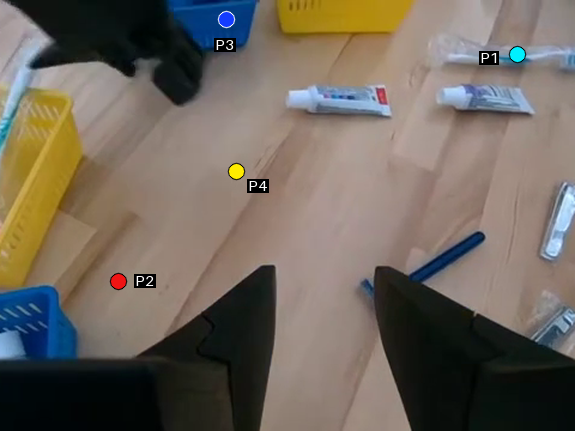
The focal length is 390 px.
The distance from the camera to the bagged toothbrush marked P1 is 414 mm.
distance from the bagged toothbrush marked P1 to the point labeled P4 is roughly 331 mm
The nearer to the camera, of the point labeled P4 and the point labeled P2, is the point labeled P2.
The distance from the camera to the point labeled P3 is 365 mm.
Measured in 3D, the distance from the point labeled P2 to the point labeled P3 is 255 mm.
